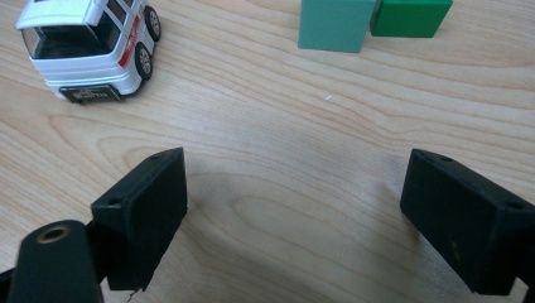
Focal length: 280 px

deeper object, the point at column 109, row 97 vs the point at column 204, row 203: The point at column 109, row 97.
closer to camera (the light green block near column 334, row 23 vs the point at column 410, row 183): The point at column 410, row 183.
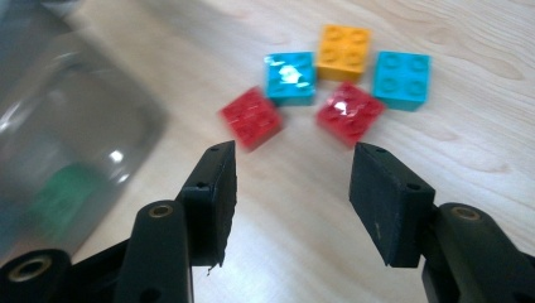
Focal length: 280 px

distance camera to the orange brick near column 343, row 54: 7.1 inches.
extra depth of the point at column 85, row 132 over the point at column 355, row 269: 1.9 inches.
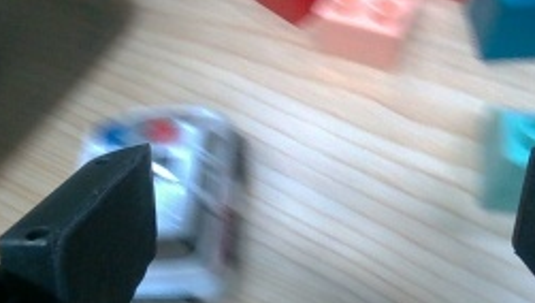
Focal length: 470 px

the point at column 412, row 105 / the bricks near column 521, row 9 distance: 1.9 inches.
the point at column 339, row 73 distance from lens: 7.0 inches.
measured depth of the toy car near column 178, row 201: 4.4 inches.
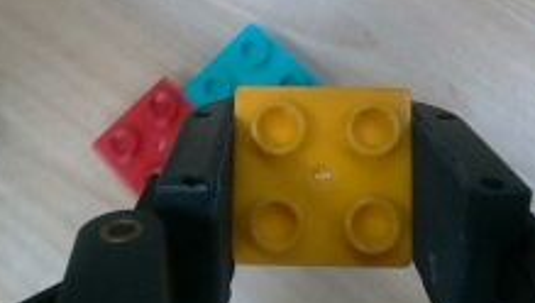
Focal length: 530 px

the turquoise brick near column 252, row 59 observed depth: 6.5 inches.
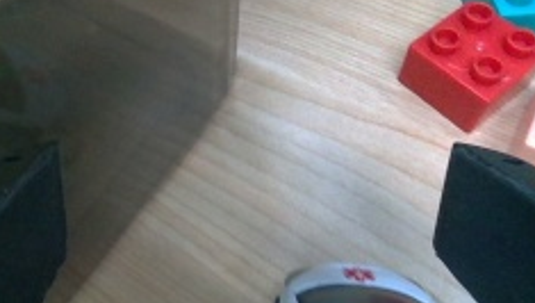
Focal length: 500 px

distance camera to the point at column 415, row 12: 8.0 inches.
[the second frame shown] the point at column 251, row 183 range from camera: 7.5 inches.
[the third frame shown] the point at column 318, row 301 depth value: 5.2 inches.
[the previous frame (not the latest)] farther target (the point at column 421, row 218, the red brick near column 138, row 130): The red brick near column 138, row 130.
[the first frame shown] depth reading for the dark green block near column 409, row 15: 5.2 inches.
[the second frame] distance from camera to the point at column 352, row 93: 6.7 inches.
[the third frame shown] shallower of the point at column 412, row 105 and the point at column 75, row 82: The point at column 412, row 105.
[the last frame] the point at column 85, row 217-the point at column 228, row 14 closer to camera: The point at column 85, row 217.
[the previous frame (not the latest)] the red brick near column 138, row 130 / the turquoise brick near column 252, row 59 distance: 1.6 inches.
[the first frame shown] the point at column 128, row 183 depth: 2.6 inches.
